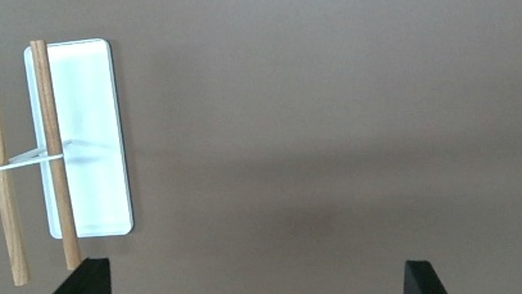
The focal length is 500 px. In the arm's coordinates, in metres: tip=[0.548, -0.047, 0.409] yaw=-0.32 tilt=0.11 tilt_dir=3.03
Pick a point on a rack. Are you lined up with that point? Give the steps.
Rack: at (50, 149)
Where the gripper would land: (322, 95)
Offset right in the image ~ -0.265 m
Offset up in the image ~ -0.036 m
Image right, in the arm's axes = (cos(yaw), sin(yaw)) = (cos(-0.32), sin(-0.32)) = (0.949, -0.315)
Image up, in the arm's axes = (-sin(yaw), cos(yaw)) = (0.315, 0.949)
Move = offset right * image right + offset up * image up = -0.265 * (0.949, -0.315) + (-0.036) * (0.315, 0.949) = (-0.263, 0.049) m
Goal = tip + move = (0.548, -0.047) + (-0.263, 0.049) = (0.285, 0.002) m
Length of the move = sqrt((-0.263)**2 + 0.049**2) = 0.268 m
Lined up (within 0.02 m)? 0.268 >= 0.02, so no
